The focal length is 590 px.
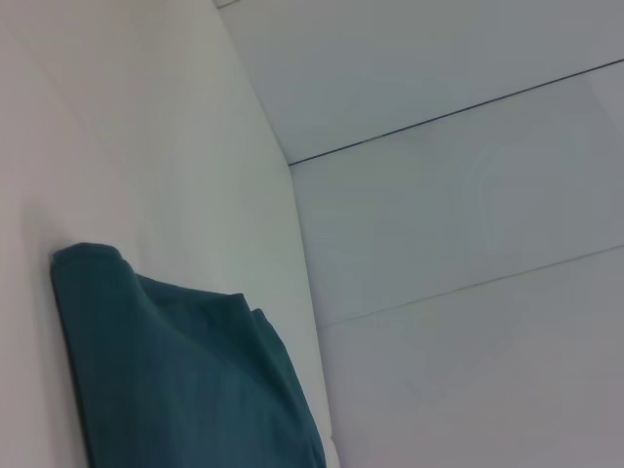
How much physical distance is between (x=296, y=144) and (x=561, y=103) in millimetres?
502

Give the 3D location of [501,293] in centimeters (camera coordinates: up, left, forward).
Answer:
(-9.0, -31.8, 96.9)

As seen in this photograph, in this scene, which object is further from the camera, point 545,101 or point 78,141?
point 545,101

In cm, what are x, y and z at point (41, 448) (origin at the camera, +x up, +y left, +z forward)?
(-8.8, 11.0, 24.9)

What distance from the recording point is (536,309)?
3.092 ft

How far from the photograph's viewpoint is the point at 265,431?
15.52 inches

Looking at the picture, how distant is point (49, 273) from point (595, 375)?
0.82 m

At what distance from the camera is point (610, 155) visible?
1047mm

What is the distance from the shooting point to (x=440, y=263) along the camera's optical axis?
102.6 centimetres

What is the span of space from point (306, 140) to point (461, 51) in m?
0.33

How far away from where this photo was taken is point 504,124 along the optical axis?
112.9cm

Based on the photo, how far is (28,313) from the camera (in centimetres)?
26.7

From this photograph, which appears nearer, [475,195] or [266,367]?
[266,367]

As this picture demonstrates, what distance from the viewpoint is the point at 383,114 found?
114.3 cm

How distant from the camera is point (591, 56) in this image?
110.0 centimetres

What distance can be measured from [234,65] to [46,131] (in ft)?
2.14

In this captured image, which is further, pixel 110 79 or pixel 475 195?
pixel 475 195

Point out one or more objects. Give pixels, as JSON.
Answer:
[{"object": "shirt", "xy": [165, 379]}]
